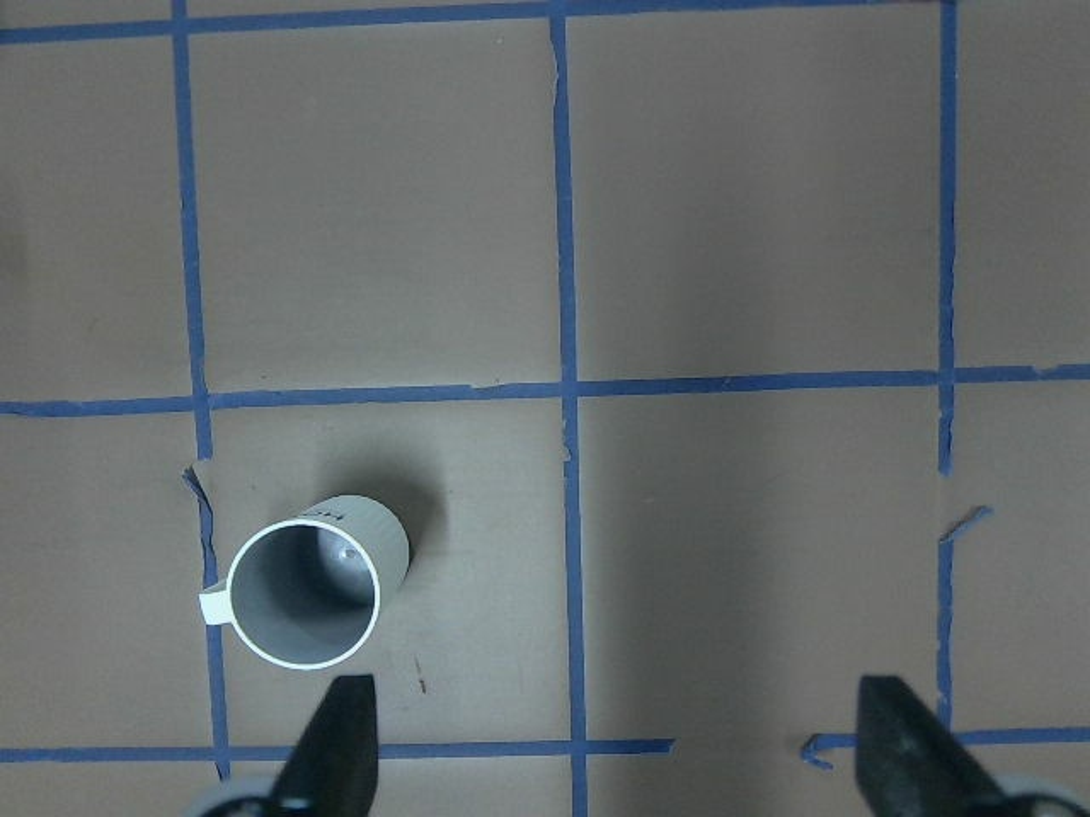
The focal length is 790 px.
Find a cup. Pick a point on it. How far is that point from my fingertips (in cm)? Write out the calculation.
Where the fingertips would meet: pixel (610, 694), depth ≈ 16.0 cm
Cup: pixel (304, 591), depth ≈ 50.0 cm
Ahead = object depth − fingertip depth = 50.0 − 16.0 = 34.0 cm
Right of the fingertips ≈ -16.8 cm
Down from the fingertips ≈ 5.6 cm
Total distance = √(ahead² + right² + down²) = √(34.0² + (-16.8)² + 5.6²) = 38.3 cm
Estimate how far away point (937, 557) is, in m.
0.510
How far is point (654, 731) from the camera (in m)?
0.523
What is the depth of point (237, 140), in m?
0.501
